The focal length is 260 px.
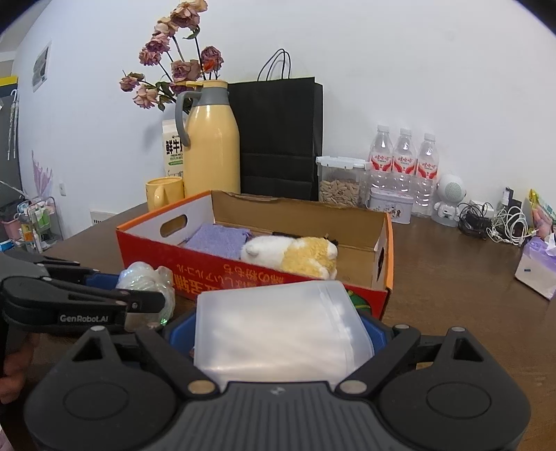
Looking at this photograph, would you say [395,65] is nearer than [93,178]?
Yes

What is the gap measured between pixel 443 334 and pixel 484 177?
577 millimetres

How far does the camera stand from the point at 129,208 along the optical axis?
1022mm

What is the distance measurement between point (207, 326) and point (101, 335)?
0.154ft

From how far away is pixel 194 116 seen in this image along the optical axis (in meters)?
0.496

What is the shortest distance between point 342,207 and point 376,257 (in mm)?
100

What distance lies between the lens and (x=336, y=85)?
58.2cm

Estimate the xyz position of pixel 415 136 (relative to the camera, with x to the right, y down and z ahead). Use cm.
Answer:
(36.0, -30.2, 56.7)

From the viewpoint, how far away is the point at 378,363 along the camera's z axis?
0.216 feet

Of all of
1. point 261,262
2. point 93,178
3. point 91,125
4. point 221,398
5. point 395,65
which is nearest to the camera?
point 221,398

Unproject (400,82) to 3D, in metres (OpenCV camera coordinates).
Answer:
(0.318, -0.443, 0.518)

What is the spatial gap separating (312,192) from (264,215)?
0.213 metres

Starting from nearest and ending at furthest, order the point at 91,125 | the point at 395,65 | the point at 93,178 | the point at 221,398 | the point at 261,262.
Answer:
1. the point at 221,398
2. the point at 261,262
3. the point at 395,65
4. the point at 91,125
5. the point at 93,178

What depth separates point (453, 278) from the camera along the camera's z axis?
0.334 meters

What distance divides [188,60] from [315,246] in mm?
826

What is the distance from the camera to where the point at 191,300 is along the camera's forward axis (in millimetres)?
281

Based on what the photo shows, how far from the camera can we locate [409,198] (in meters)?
0.529

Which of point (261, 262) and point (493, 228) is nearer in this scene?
point (261, 262)

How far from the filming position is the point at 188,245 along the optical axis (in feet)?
1.307

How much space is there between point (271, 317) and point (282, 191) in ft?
1.827

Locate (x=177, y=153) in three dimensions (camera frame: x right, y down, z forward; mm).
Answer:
(-279, -268, 637)

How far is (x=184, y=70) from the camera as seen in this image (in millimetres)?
486
